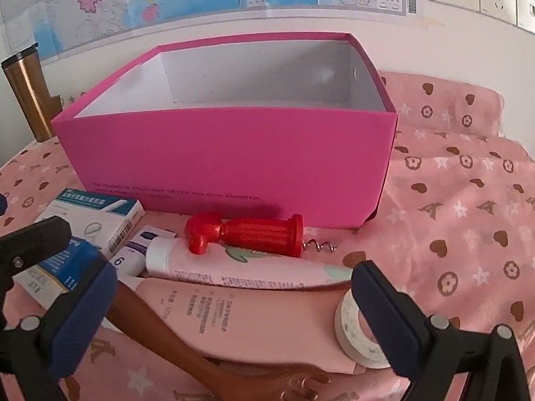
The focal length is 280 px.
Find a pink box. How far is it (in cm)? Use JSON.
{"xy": [277, 125], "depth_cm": 16.7}
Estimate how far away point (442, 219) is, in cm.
19.3
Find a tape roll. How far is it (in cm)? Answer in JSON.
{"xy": [357, 346], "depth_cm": 12.1}
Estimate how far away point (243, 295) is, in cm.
15.9
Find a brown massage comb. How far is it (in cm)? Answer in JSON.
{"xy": [249, 399], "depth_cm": 11.4}
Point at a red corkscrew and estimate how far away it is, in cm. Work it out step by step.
Position in the image: (272, 236)
Opposite edges: (185, 233), (302, 235)
Apparent span = sqrt((302 - 185)**2 + (235 - 233)**2) = 117 px
Actual span ~ 7.6 cm
Distance from the camera = focal length * actual span / apparent span = 280 * 7.6 / 117 = 18.2 cm
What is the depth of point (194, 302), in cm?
15.3
